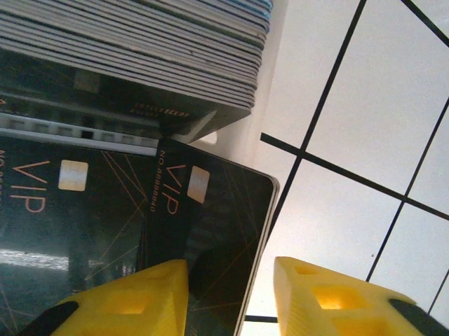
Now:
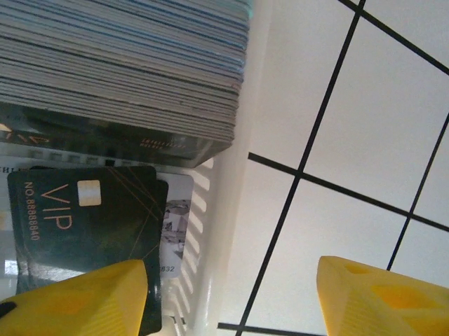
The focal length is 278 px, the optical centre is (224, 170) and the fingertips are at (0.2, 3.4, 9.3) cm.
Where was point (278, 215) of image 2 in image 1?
[277, 199]
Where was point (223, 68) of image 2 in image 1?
[246, 10]
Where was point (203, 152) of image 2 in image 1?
[201, 125]
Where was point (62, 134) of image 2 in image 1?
[24, 92]
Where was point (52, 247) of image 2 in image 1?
[12, 230]
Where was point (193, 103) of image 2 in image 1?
[207, 54]
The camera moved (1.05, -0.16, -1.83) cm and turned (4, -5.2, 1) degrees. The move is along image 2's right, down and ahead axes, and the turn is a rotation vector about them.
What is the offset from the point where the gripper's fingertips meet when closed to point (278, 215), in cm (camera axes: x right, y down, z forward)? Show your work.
In image 1: (277, 199)
Lens distortion: small
Corrected for the turn = (277, 199) rotated by (-4, 5.2, -1) degrees = (305, 218)
Shift in x = 305 - 278 = 27 px
Pixels from centre = 305 - 224 = 81 px
Depth = (focal length * move right - pixels from centre * move ahead) / shift = (278 * 1.05 - 81 * (-1.83)) / 27 = (291.9 - (-148.23)) / 27 = 440.13 / 27 = 16.3 cm
Right of the camera = (x - centre x) * depth / focal length = (278 - 224) * 16.3 / 278 = 3.2 cm
Down from the camera = (y - centre y) * depth / focal length = (215 - 170) * 16.3 / 278 = 2.6 cm
From the fingertips = (right, down, depth) - fingertips = (3.2, 2.6, 16.3) - (0.2, 3.4, 9.3) = (3.0, -0.8, 7.0) cm
Between the fingers? no
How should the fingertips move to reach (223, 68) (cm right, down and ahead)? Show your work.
In image 1: (246, 10)
Lens distortion: small
Corrected for the turn = (246, 10) rotated by (-4, 5.2, -1) degrees = (268, 33)
Shift in x = 268 - 223 = 45 px
Pixels from centre = 268 - 224 = 44 px
Depth = (focal length * move right - pixels from centre * move ahead) / shift = (278 * 1.05 - 44 * (-1.83)) / 45 = (291.9 - (-80.52)) / 45 = 372.42 / 45 = 8.3 cm
Right of the camera = (x - centre x) * depth / focal length = (223 - 224) * 8.3 / 278 = 0.0 cm
Down from the camera = (y - centre y) * depth / focal length = (68 - 170) * 8.3 / 278 = -3.0 cm
From the fingertips = (right, down, depth) - fingertips = (0.0, -3.0, 8.3) - (0.2, 3.4, 9.3) = (-0.2, -6.4, -1.0) cm
Between the fingers? no
